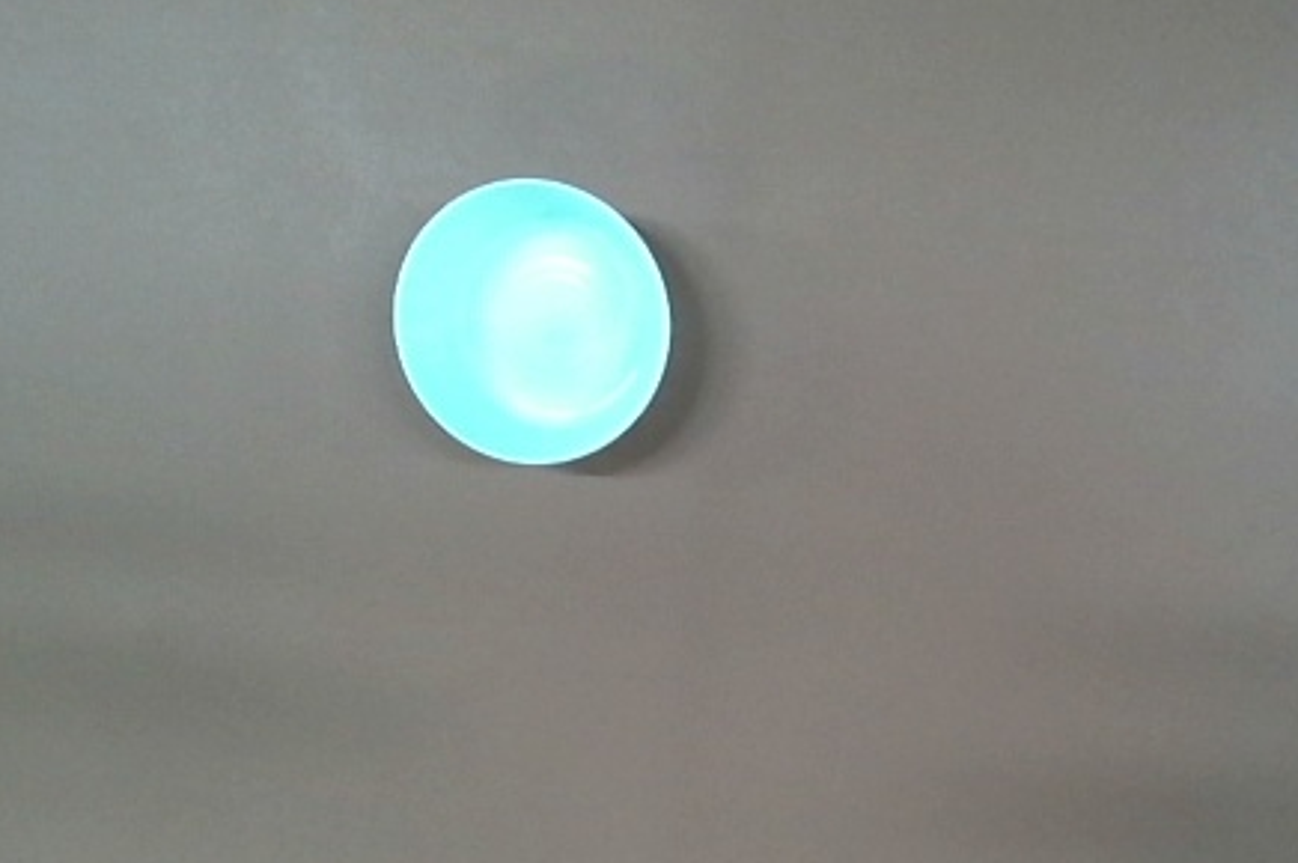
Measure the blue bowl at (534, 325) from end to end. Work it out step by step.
Real size ≈ 12.3 cm
Opposite edges: (532, 180), (532, 465)
Apparent size = 465 − 180 = 285 px
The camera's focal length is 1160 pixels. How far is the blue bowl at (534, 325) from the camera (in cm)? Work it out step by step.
Depth = focal length × real size / apparent size = 1160 × 12.3 / 285 = 50.1 cm
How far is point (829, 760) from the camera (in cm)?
57.0
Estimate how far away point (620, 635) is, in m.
0.564
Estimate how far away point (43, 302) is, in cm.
54.5
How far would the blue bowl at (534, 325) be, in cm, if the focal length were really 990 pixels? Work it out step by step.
Depth = focal length × real size / apparent size = 990 × 12.3 / 285 = 42.7 cm
